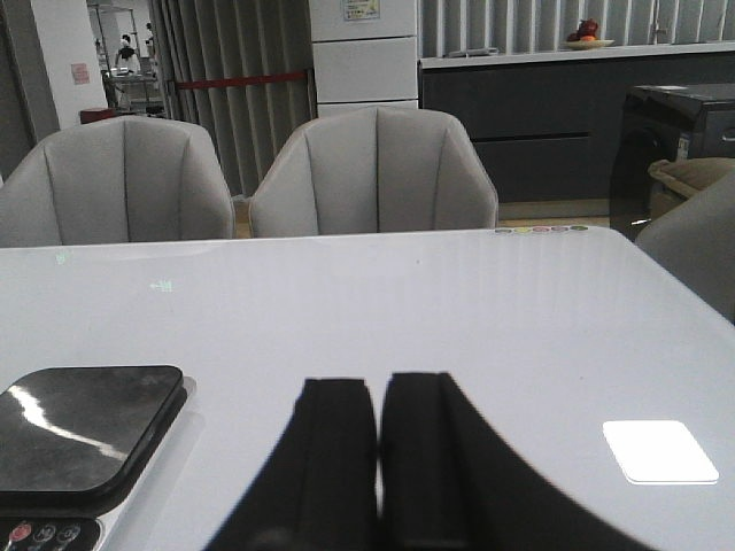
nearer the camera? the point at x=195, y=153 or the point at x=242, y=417 The point at x=242, y=417
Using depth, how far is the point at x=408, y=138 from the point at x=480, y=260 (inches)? 19.0 inches
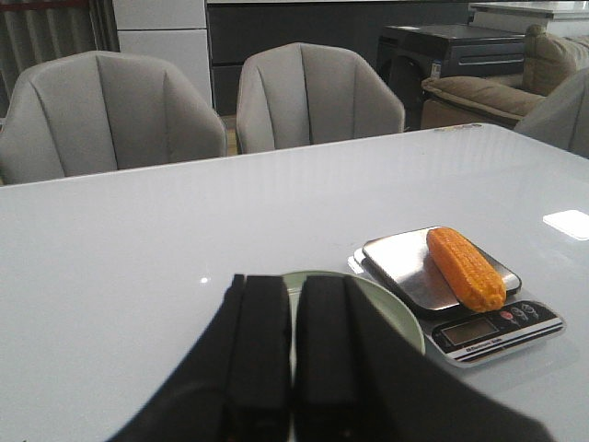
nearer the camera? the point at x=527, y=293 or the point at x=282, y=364 The point at x=282, y=364
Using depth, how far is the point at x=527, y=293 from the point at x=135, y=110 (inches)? 38.5 inches
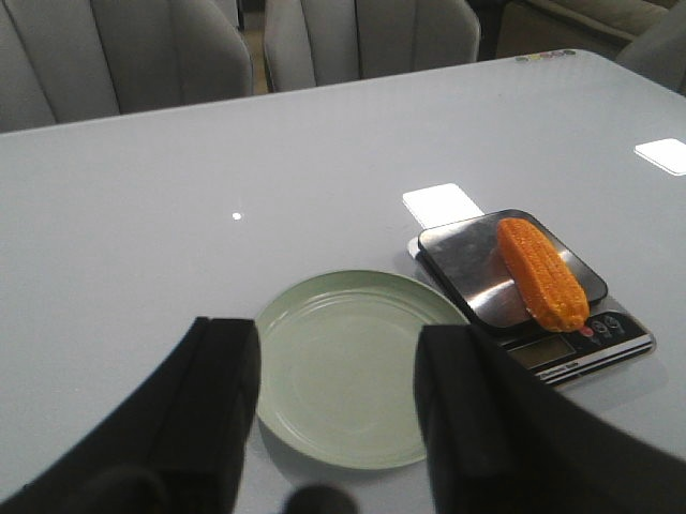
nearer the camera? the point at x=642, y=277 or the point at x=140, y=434 The point at x=140, y=434
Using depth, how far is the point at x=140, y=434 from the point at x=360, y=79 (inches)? 49.9 inches
